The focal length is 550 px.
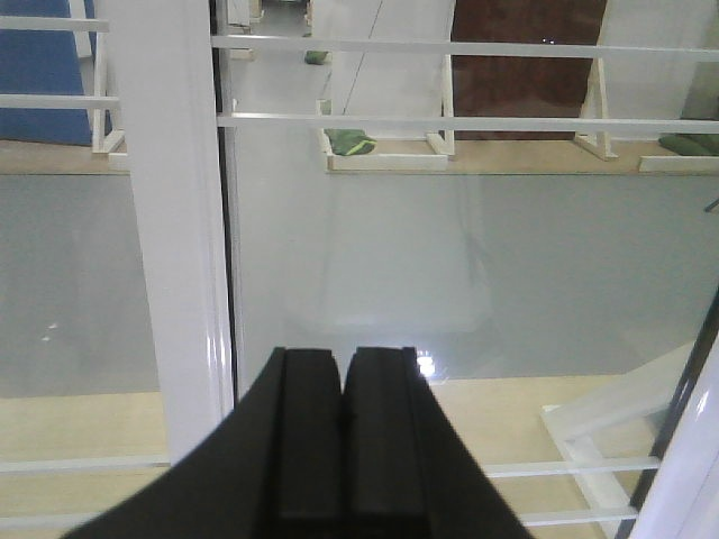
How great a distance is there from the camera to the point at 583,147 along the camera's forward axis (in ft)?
1.77

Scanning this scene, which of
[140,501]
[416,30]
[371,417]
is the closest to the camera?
[140,501]

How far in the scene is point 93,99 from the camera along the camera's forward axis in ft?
1.57

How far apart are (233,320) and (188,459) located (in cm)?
51.7

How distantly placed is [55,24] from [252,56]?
0.16 metres

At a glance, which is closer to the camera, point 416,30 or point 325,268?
point 416,30

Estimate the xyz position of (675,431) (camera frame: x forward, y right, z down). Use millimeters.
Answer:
(762, 446, 255)

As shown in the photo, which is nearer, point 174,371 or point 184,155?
point 184,155

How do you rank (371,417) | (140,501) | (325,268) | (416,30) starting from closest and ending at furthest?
(140,501)
(371,417)
(416,30)
(325,268)

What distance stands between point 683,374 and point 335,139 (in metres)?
0.57

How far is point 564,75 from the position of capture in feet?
1.66

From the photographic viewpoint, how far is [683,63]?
20.27 inches

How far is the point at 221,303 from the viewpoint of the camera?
0.57 metres

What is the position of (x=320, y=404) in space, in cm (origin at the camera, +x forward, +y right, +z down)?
(9.6, -0.5, 2.8)

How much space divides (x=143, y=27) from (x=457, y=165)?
0.30 metres

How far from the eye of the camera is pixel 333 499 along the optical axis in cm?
7.5

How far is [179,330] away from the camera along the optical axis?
587mm

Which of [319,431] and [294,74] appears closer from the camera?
[319,431]

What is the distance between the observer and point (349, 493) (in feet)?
0.25

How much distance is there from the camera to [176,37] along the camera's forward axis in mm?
441

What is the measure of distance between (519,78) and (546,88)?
1.15 inches

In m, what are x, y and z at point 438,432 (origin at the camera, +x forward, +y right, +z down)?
(0.088, 0.014, 0.030)

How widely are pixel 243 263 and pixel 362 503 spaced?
512 mm
